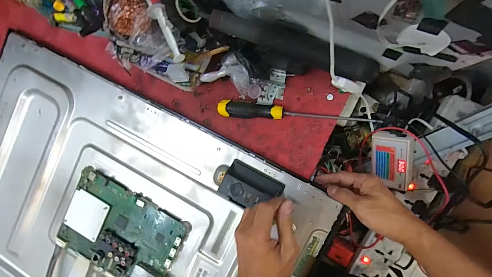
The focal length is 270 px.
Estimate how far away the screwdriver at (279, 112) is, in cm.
42.6
